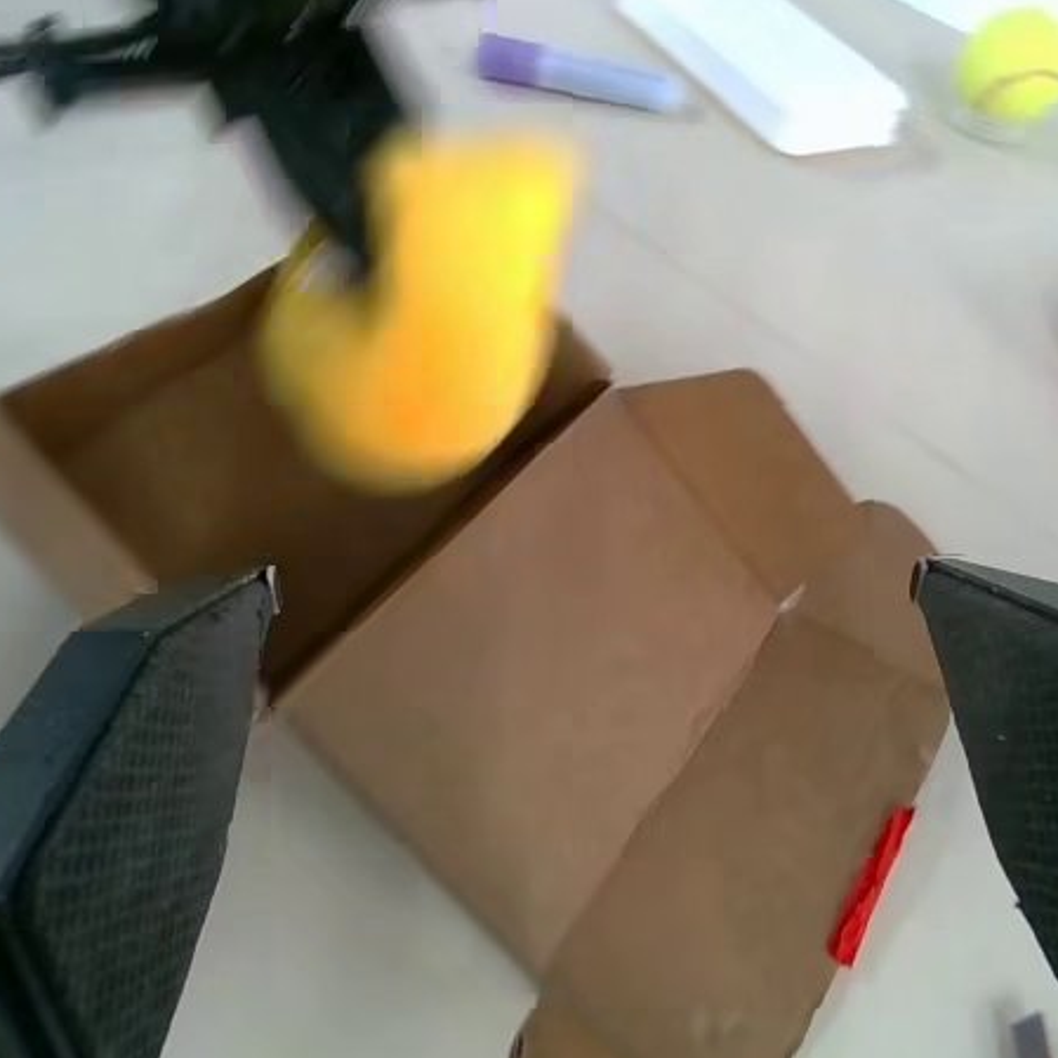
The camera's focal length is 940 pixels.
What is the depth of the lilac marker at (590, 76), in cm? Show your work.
Real span ~ 11.4 cm
Edges: (478, 55), (684, 95)
Span in the image = sqrt((684 - 478)**2 + (95 - 55)**2) = 210 px
Distance = focal length * real span / span in the image = 940 * 11.4 / 210 = 51.0 cm
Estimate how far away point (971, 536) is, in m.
0.31
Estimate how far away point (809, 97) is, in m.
0.50
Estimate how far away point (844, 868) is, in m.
0.23
